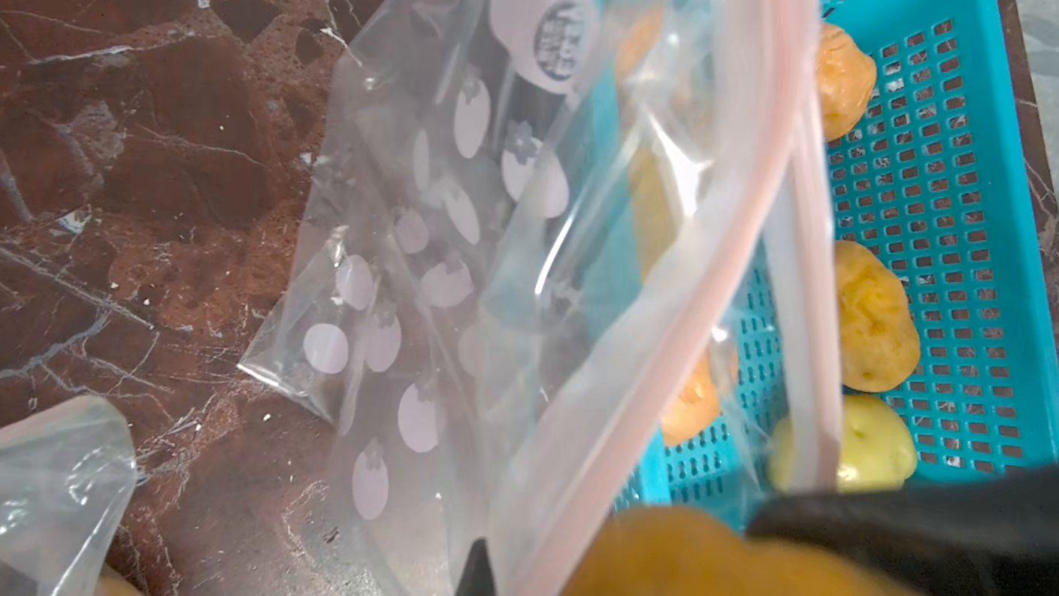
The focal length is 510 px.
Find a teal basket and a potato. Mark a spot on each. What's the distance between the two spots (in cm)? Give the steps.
Teal basket: pixel (929, 176), depth ≈ 31.0 cm
Potato: pixel (879, 339), depth ≈ 29.7 cm
Offset across the image ≈ 10.1 cm
Depth offset = 31.0 - 29.7 = 1.3 cm
Total distance = √(offset across the image² + depth offset²) = √(10.1² + 1.3²) = 10.2 cm
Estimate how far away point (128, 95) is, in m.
0.247
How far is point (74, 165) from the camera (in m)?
0.239
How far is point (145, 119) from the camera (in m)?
0.249
